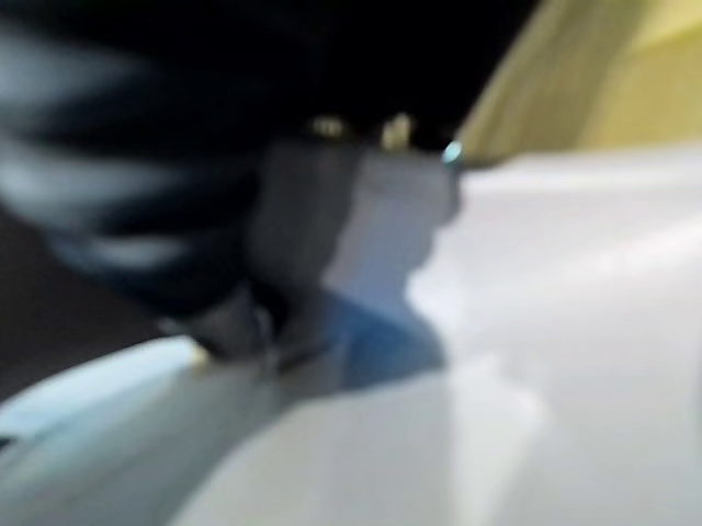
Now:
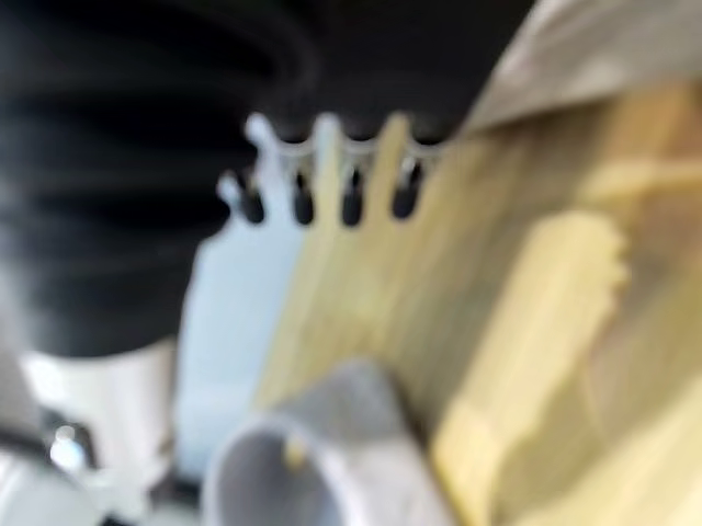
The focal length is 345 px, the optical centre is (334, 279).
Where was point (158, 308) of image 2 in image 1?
on the gripper
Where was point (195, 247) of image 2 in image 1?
on the gripper
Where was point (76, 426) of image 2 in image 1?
moved
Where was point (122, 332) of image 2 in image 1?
on the gripper
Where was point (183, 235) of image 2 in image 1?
on the gripper
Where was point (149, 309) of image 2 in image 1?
on the gripper
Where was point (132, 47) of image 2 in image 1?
on the gripper
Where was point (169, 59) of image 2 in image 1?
on the gripper
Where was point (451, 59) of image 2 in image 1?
on the gripper
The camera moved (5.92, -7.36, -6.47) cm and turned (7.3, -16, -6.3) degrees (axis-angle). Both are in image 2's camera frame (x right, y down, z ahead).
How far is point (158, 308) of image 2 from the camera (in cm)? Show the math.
In image 1: it moves with the camera, so can't triangulate
Depth by eye ≈ 7.5 cm
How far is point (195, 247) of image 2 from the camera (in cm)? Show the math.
In image 1: it moves with the camera, so can't triangulate
Depth by eye ≈ 6.5 cm
